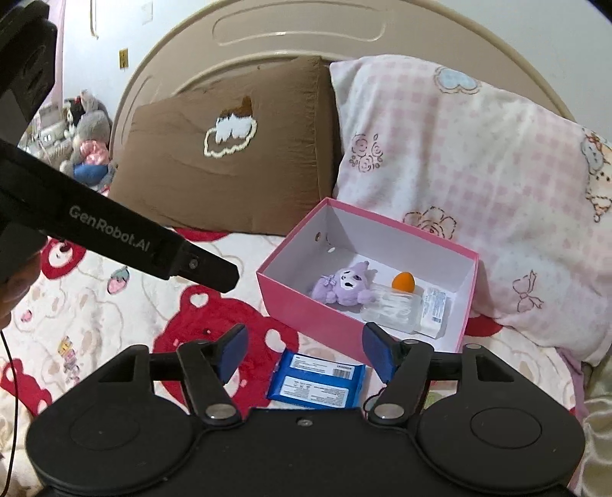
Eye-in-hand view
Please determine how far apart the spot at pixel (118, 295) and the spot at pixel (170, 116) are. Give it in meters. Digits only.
0.469
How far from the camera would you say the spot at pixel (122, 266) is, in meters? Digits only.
0.562
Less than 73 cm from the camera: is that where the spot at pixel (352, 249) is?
yes
